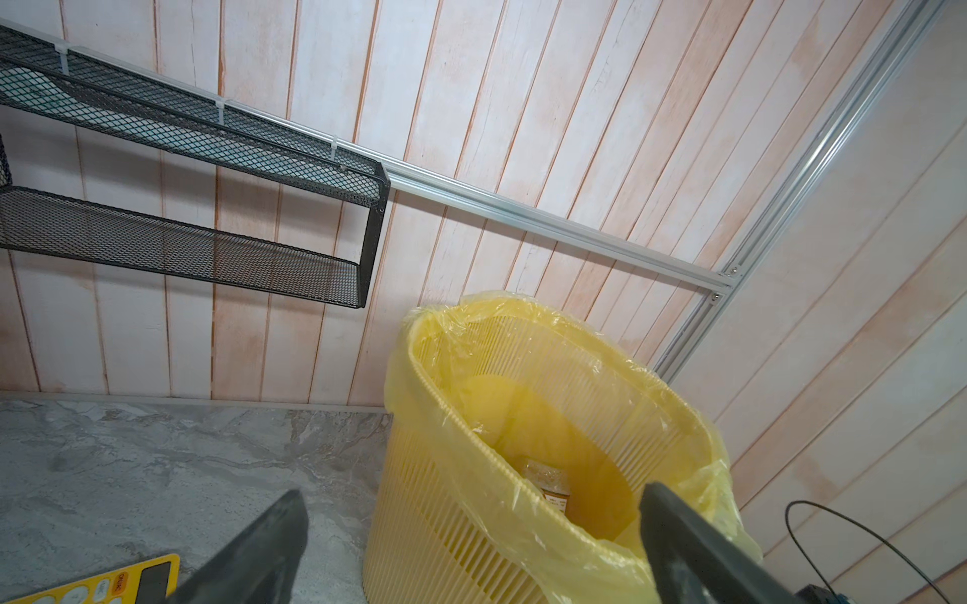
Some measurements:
### If you faced the camera, which of your ears, left or right, would be nearer to the yellow calculator at column 146, row 582?
Right

### For someone standing behind the camera and looking the same way, is the yellow calculator at column 146, row 582 to their right or left?
Left

